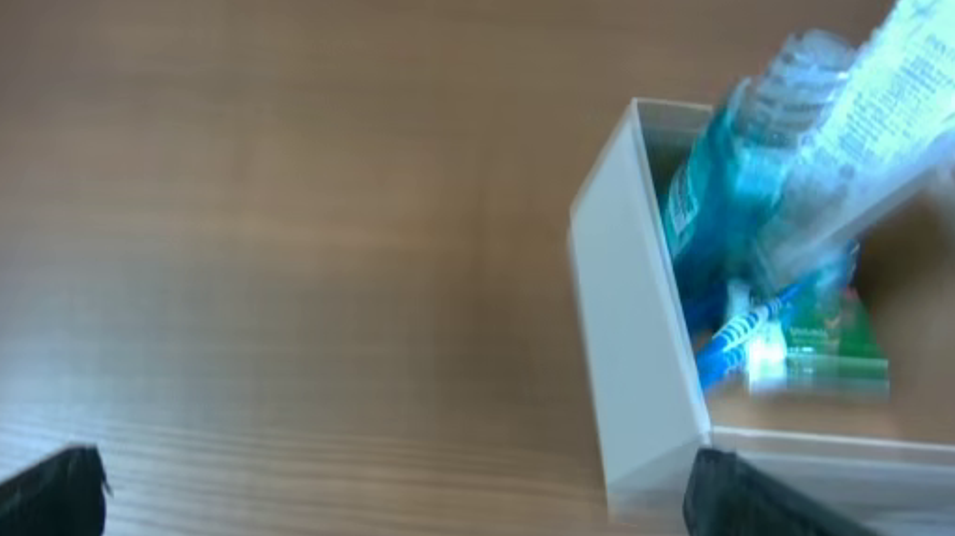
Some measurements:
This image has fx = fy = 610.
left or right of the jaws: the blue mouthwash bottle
right
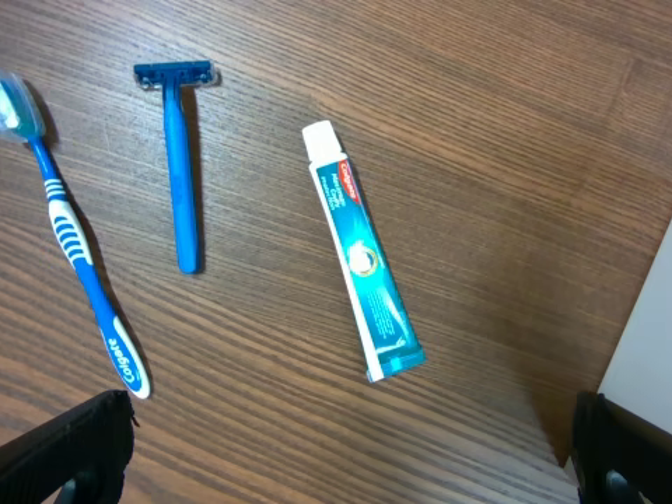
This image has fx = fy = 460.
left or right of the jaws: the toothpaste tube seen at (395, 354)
right
